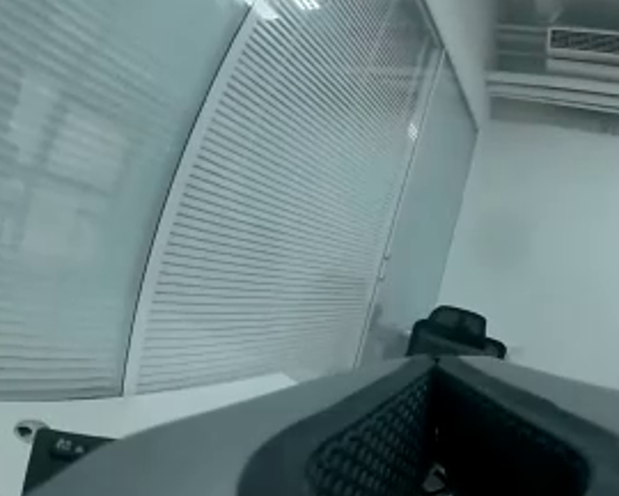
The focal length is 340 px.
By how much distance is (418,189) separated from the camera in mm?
1698

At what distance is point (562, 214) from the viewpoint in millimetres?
2007

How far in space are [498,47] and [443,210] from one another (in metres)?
1.487

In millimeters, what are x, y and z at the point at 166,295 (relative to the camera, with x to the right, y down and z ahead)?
(-323, 108, 813)

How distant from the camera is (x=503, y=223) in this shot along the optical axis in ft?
7.290

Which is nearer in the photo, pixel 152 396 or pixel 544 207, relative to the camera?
pixel 152 396

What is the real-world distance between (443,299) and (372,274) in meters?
1.112

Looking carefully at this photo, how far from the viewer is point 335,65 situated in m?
1.005

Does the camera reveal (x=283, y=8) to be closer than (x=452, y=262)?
Yes

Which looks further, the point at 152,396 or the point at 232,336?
the point at 232,336

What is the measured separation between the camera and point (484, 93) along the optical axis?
2147 millimetres

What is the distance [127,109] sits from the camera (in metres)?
0.624

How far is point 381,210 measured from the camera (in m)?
1.471

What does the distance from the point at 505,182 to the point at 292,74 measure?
6.626ft

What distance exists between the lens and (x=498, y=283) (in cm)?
219.9

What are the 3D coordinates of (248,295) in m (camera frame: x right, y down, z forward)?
(-0.169, 0.130, 1.011)

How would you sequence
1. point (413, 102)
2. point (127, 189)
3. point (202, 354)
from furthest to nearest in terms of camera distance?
1. point (413, 102)
2. point (202, 354)
3. point (127, 189)

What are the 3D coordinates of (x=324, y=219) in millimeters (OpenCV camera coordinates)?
(48, -96, 1186)

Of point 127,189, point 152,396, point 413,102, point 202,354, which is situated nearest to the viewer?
point 127,189

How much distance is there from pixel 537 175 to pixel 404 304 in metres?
1.434

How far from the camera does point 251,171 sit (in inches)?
35.51

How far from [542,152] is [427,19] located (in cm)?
152.3

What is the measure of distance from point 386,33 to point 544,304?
6.663ft
